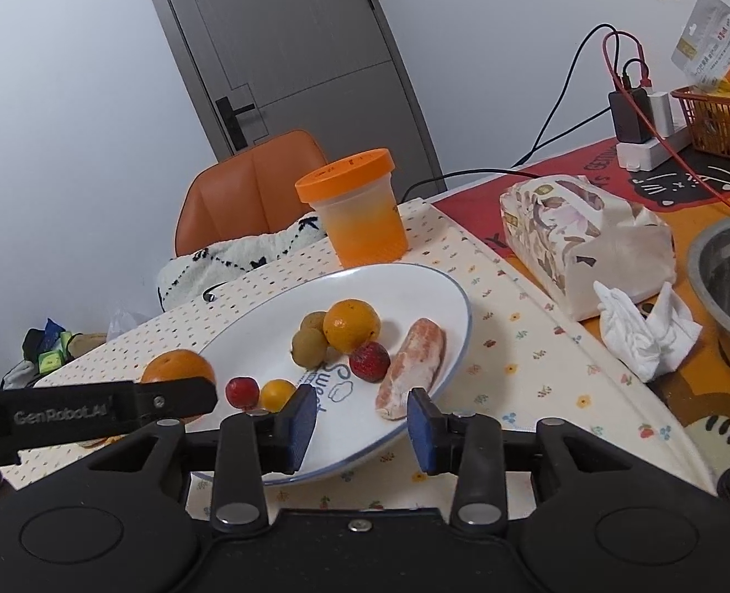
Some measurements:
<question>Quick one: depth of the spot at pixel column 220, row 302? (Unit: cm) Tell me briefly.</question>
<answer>Roughly 50.4 centimetres.</answer>
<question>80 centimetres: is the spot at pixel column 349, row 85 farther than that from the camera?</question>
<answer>yep</answer>
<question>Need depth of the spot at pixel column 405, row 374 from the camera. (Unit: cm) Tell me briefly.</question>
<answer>21.2 centimetres, roughly.</answer>
